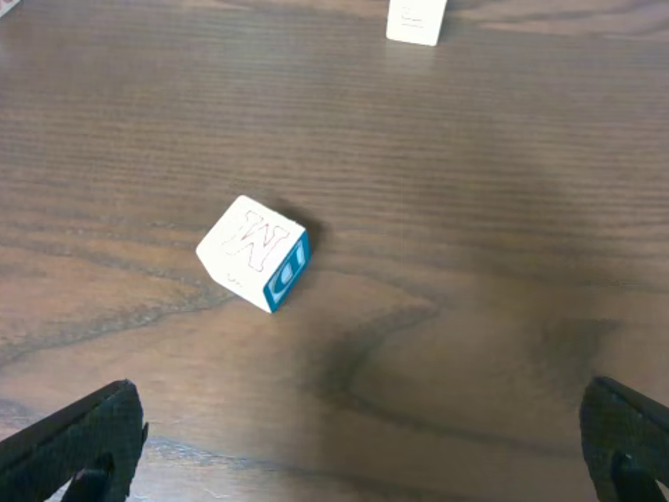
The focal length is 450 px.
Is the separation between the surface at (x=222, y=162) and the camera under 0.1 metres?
no
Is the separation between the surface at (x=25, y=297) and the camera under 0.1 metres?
no
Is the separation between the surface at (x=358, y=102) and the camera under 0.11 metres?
no
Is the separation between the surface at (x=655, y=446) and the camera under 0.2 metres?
yes
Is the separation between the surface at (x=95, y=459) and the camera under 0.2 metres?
yes
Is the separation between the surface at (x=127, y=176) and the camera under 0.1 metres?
no
